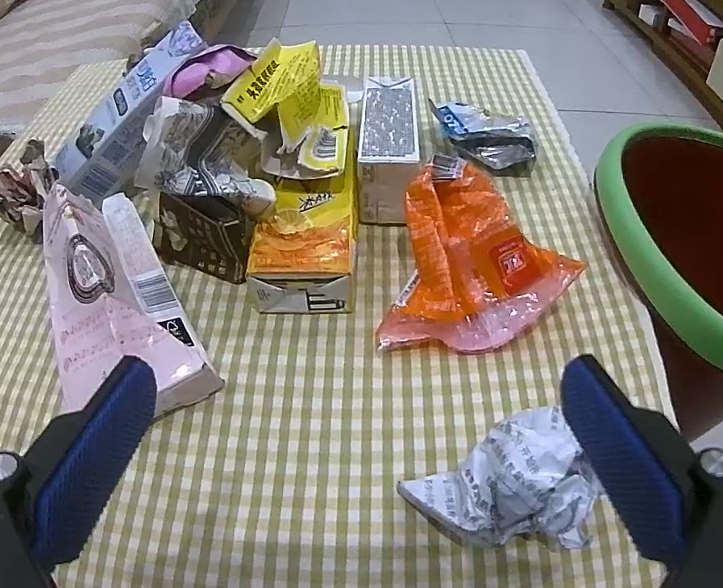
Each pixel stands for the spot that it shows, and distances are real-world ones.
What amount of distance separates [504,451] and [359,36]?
1.609m

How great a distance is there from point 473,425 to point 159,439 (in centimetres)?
16.0

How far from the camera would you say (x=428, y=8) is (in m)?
1.672

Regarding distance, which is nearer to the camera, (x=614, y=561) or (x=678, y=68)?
(x=614, y=561)

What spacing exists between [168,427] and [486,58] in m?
0.465

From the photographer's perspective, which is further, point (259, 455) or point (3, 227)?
point (3, 227)

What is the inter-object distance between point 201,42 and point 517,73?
1.070 ft

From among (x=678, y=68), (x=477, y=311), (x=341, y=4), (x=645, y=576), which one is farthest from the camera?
(x=341, y=4)

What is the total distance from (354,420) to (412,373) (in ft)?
0.134

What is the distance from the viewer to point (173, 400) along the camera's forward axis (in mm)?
237

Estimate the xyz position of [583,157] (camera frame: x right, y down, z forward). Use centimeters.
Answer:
(53.9, -31.4, 108.0)

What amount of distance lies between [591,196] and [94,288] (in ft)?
1.108

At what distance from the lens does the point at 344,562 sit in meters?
0.200

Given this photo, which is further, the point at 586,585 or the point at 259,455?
the point at 259,455

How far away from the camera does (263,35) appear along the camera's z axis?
1.536m

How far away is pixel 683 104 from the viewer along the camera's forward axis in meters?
1.250

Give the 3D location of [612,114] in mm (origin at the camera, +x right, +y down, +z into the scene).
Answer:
(714, -481, 1203)

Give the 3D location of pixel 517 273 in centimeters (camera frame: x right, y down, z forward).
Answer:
(8.7, -1.0, 26.7)

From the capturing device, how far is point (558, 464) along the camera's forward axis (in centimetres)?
17.3

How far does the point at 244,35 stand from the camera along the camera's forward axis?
154.9cm

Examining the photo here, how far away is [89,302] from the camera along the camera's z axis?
0.771ft

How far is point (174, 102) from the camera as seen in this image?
235mm

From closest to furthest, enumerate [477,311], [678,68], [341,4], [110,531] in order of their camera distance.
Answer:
[110,531] < [477,311] < [678,68] < [341,4]
